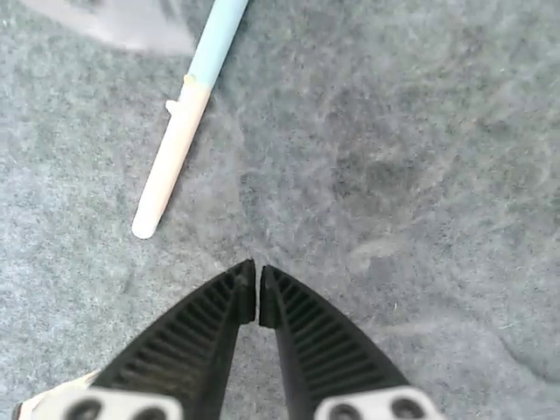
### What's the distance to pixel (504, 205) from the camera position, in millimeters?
approx. 179 millimeters

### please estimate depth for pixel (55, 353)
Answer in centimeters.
approx. 22.4 centimeters

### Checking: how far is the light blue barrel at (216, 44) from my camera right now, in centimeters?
approx. 16.6 centimeters

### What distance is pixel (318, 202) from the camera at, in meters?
approx. 0.186 meters

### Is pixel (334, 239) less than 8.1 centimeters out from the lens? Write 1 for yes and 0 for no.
0

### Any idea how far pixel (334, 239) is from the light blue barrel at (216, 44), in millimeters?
approx. 102 millimeters

